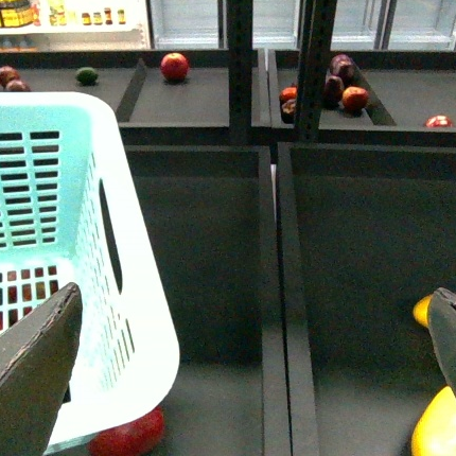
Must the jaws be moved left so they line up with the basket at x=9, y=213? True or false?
True.
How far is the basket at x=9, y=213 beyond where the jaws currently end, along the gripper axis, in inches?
10.7 inches.
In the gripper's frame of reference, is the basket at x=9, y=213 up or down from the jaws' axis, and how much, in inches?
Down 5.5 inches.
